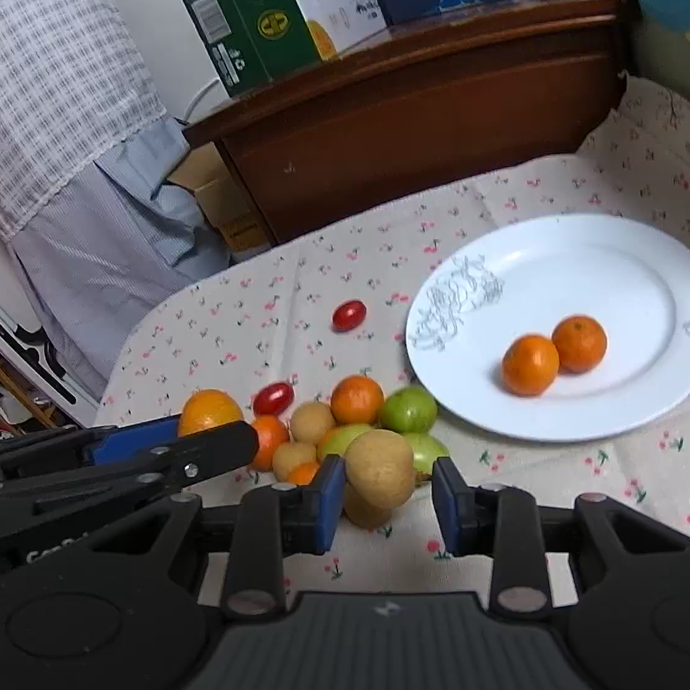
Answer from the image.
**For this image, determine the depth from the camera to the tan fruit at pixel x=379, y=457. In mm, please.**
145 millimetres.

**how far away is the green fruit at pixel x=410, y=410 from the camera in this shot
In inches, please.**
10 inches.

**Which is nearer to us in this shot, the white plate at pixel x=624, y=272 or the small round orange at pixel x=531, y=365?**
The small round orange.

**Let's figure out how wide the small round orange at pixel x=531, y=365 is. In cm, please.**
3 centimetres.

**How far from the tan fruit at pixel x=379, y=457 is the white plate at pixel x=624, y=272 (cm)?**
23 centimetres.

